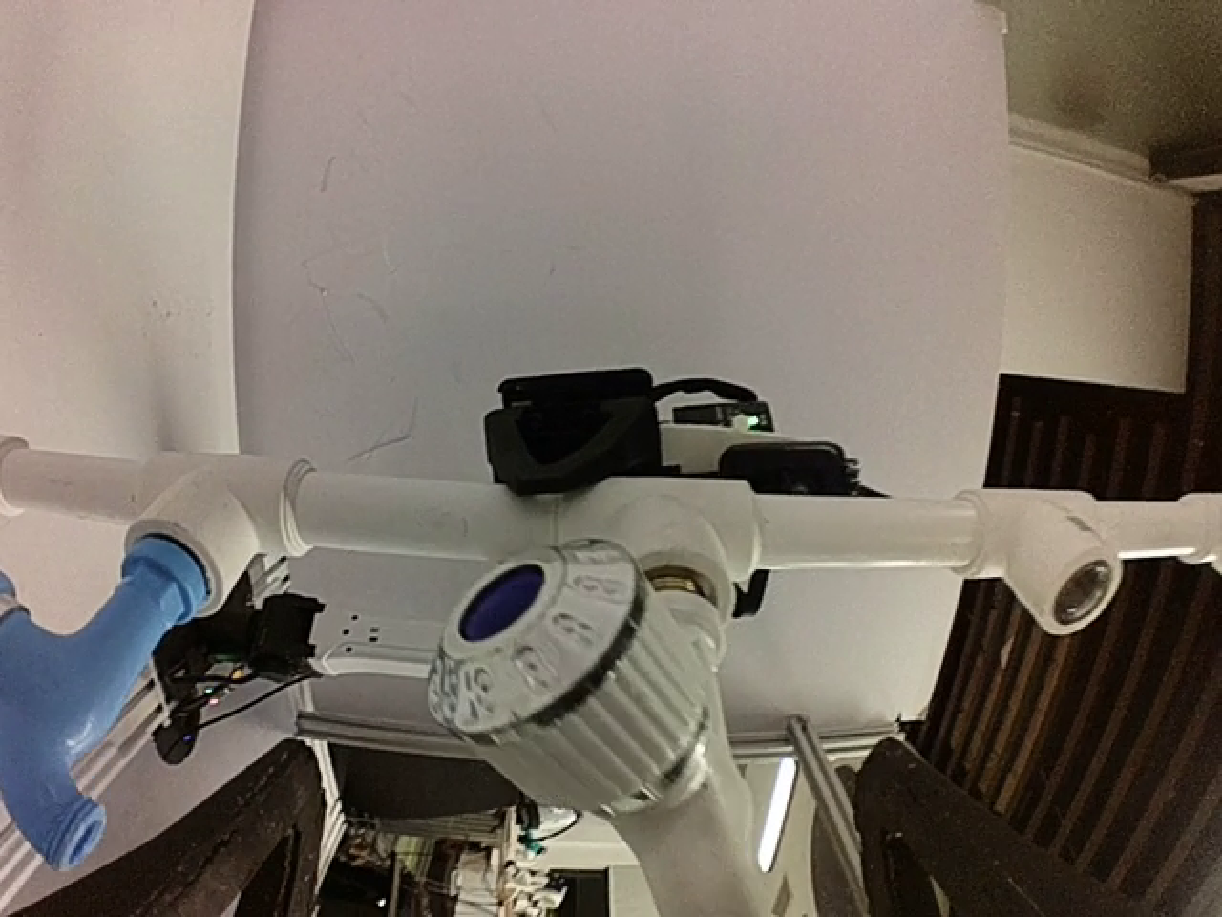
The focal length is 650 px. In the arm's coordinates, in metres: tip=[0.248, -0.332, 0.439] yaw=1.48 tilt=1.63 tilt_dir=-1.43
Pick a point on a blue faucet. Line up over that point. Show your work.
Blue faucet: at (77, 707)
Where the gripper would land: (597, 776)
Error right in the picture ≈ -0.020 m
Error up in the picture ≈ 0.010 m
Picture right, in the arm's axes = (cos(yaw), sin(yaw)) = (cos(1.48), sin(1.48)) = (0.091, 0.996)
Picture up, in the arm's axes = (-sin(yaw), cos(yaw)) = (-0.996, 0.091)
Move = error right · picture right + error up · picture up = -0.020 · (0.091, 0.996) + 0.010 · (-0.996, 0.091) = (-0.012, -0.019) m
Goal = tip + move = (0.248, -0.332) + (-0.012, -0.019) = (0.236, -0.351) m
Distance to move = √((-0.012)² + (-0.019)²) = 0.022 m
Already lined up (within 0.02 m)? 0.022 ≥ 0.02, so no
